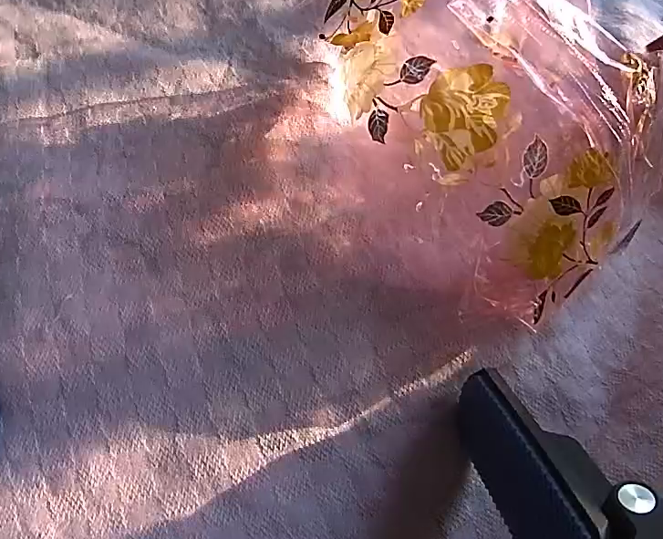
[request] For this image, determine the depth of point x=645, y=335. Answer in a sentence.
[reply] The camera is 5.1 inches from point x=645, y=335.
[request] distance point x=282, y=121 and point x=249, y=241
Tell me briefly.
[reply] Roughly 1.5 inches in a straight line.
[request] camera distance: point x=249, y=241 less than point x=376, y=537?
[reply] no
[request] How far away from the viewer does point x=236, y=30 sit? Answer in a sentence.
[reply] It's roughly 6.6 inches from the lens.
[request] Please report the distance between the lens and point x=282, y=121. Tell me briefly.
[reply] Roughly 5.9 inches from the viewpoint.
